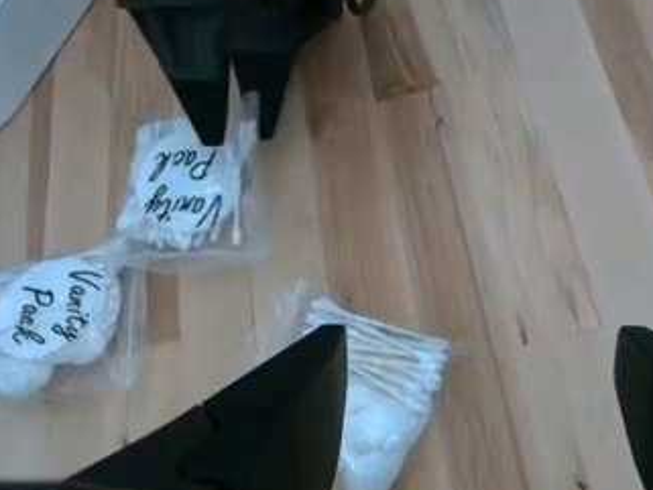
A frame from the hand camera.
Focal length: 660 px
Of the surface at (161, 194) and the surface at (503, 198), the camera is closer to the surface at (503, 198).
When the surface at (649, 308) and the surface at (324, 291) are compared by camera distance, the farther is the surface at (324, 291).
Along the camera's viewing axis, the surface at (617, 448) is 27.7 centimeters out.
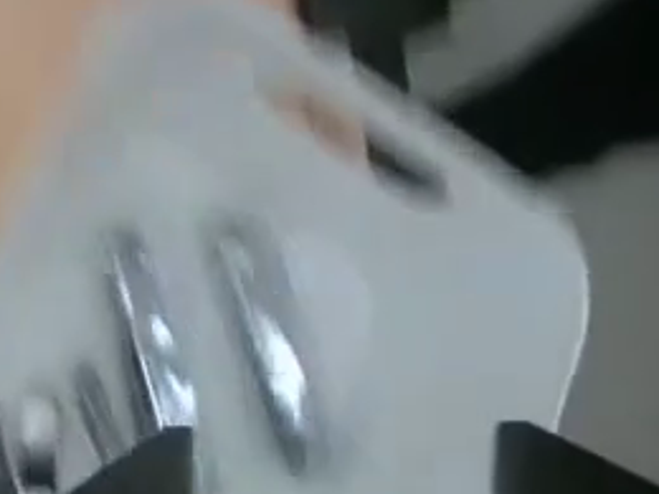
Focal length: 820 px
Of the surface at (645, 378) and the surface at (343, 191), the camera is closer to the surface at (343, 191).
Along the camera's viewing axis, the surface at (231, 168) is 25.3 centimeters out.
